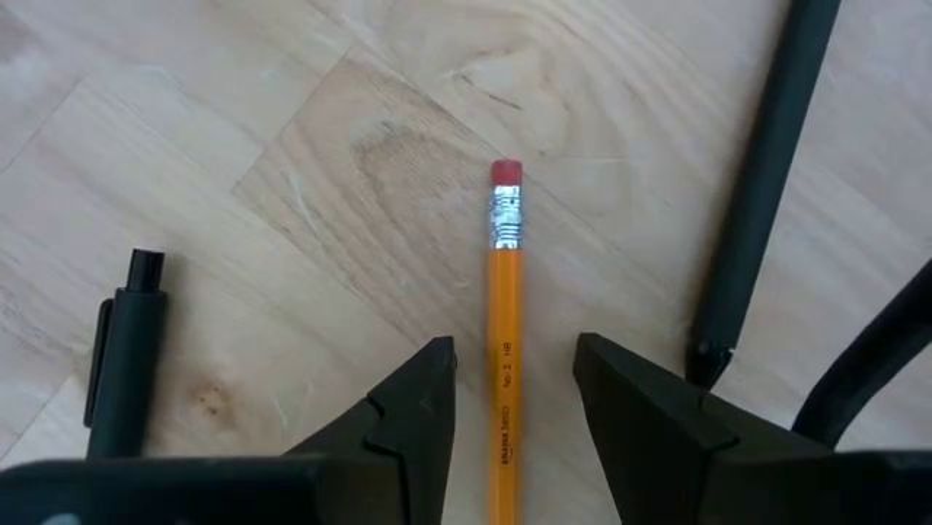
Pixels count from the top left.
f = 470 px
How far laterally do the gripper fingers have to travel to be aligned with the orange pencil at (504,343) (millimetres)?
Answer: 2 millimetres left
What up/down adjustment of the end effector, in its own frame, centers it on the orange pencil at (504,343) (millimetres)?
Answer: 3 millimetres up
